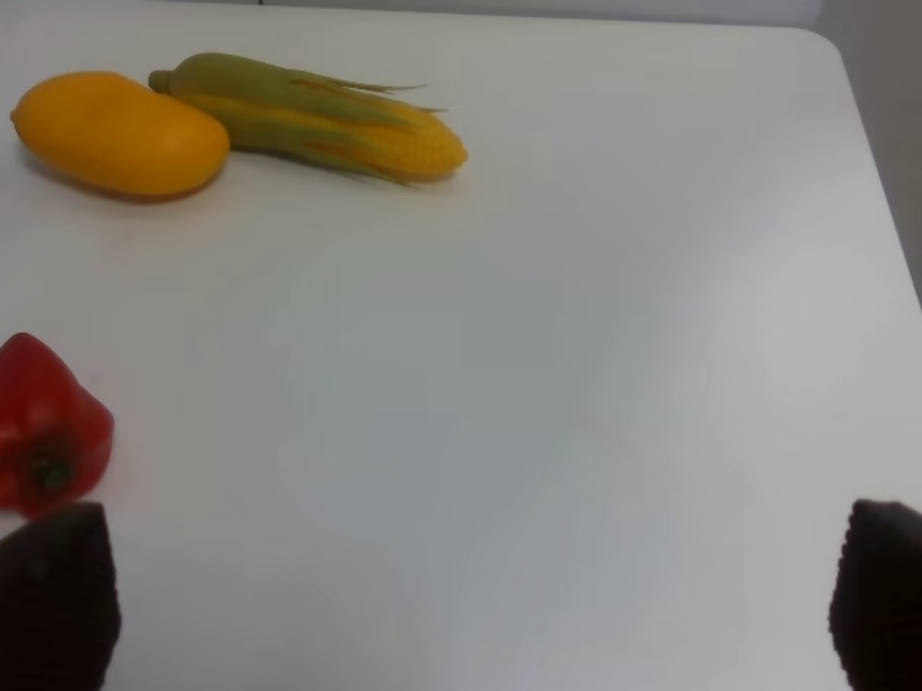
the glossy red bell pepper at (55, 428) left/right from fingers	156mm to the left
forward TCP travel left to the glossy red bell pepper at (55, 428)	214mm
